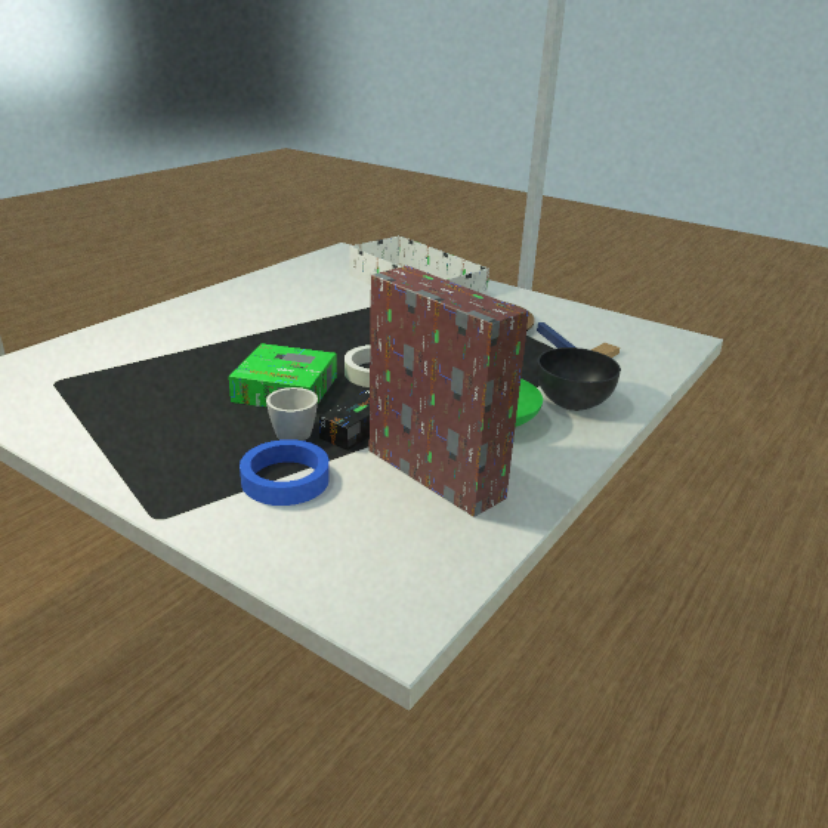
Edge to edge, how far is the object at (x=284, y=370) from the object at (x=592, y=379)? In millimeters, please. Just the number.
284

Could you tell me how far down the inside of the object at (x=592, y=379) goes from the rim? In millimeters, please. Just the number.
57

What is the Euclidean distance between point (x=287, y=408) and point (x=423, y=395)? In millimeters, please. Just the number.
227

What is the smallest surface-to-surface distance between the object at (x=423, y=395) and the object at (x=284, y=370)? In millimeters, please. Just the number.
120

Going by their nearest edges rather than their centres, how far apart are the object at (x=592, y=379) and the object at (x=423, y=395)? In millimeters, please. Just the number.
191

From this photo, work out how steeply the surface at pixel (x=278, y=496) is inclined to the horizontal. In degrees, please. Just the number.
90

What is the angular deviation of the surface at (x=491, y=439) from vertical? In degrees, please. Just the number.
0

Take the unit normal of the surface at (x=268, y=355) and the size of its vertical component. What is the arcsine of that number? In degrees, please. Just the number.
90

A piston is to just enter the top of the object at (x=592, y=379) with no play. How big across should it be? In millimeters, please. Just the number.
106

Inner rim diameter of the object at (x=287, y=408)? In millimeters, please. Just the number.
55

